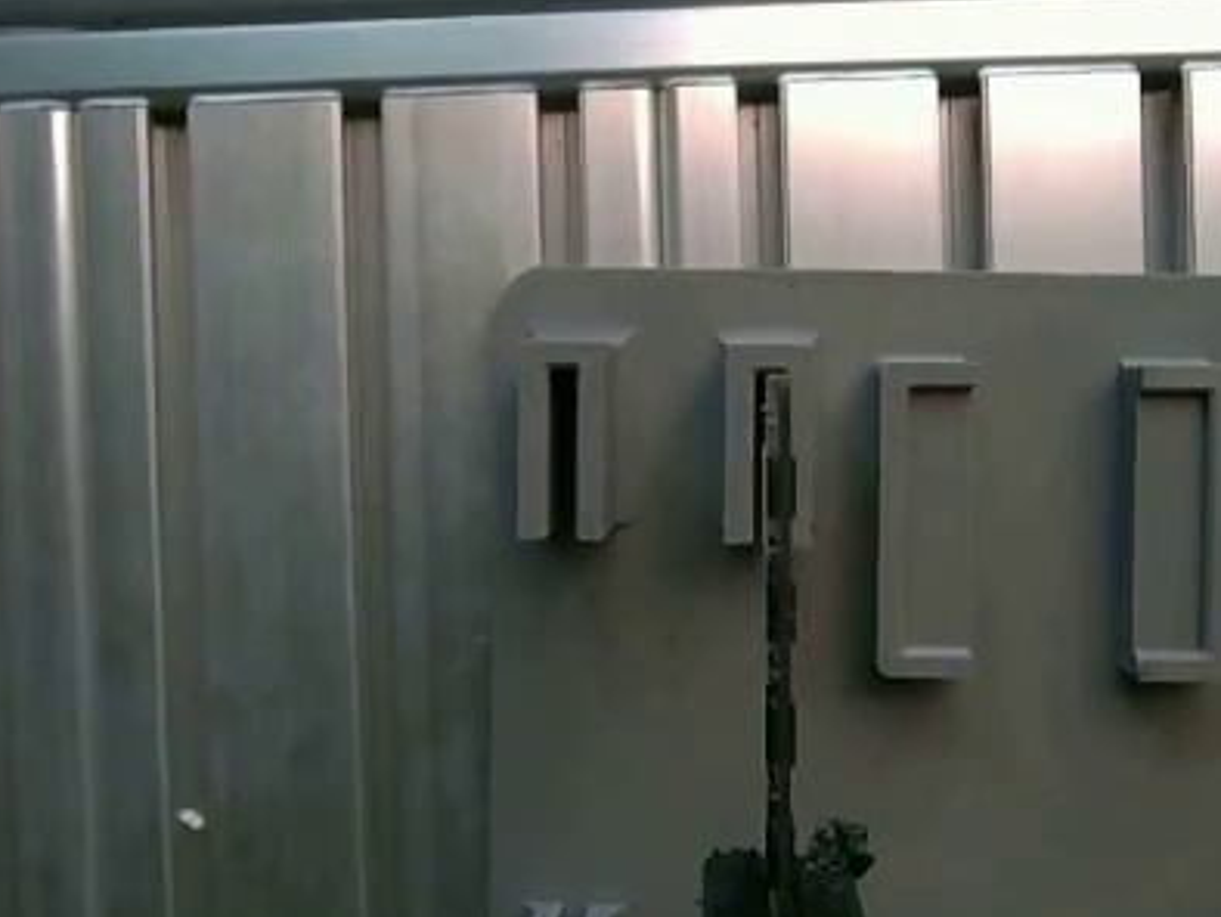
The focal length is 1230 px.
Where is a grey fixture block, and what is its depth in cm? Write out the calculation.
Position in the image: (1179, 407)
Endpoints: (1174, 683), (1182, 361)
Apparent span = sqrt((1182 - 1174)^2 + (683 - 361)^2) = 322 px
True span ≈ 5.9 cm
Depth = focal length * true span / apparent span = 1230 * 5.9 / 322 = 22.5 cm
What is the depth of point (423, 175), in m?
0.244
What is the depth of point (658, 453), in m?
0.238
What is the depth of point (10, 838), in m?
0.248
